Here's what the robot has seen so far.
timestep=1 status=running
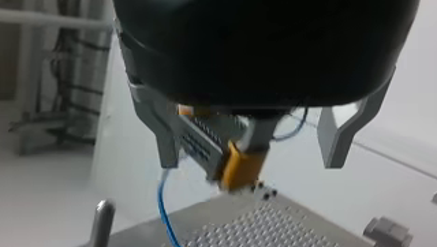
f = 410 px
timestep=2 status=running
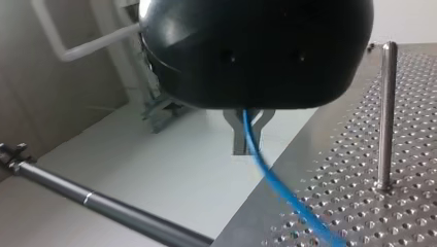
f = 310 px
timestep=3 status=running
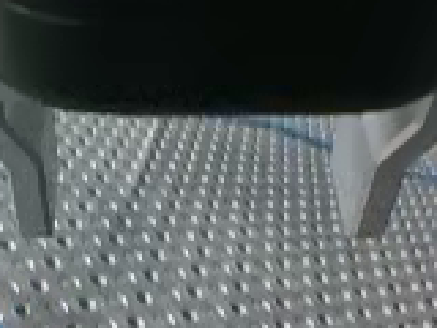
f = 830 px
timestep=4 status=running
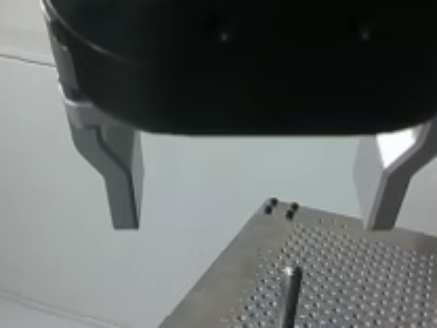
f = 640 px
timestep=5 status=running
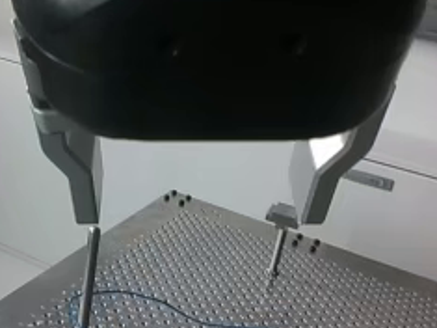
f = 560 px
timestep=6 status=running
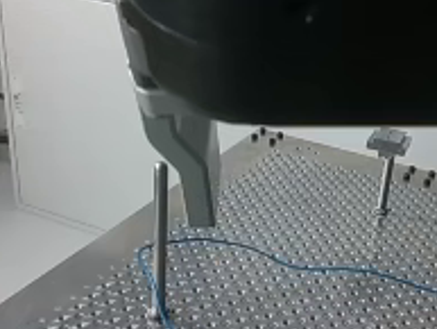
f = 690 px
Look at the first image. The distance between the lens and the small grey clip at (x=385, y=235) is 429 mm.
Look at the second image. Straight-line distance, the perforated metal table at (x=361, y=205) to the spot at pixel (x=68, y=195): 445 mm.
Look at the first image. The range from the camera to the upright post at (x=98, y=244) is 268 mm.
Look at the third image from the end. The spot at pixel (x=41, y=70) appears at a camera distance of 1488 mm.
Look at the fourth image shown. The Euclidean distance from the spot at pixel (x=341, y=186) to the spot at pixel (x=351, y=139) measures 102 mm.
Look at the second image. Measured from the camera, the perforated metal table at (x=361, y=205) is 326 mm away.
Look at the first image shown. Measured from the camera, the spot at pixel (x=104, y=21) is 1961 mm away.
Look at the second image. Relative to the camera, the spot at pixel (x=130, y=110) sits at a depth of 2569 mm.
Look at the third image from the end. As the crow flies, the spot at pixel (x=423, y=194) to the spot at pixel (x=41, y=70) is 890 mm.
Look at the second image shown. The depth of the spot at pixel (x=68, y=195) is 522 mm.
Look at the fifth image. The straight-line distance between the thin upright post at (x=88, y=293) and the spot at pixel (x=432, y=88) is 1216 mm.
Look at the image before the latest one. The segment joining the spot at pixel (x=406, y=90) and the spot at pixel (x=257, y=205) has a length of 490 mm.
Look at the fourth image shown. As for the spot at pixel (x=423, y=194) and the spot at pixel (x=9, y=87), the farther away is the spot at pixel (x=9, y=87).
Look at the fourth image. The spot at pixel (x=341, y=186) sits 1324 mm from the camera.
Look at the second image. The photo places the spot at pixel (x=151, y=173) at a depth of 1724 mm.
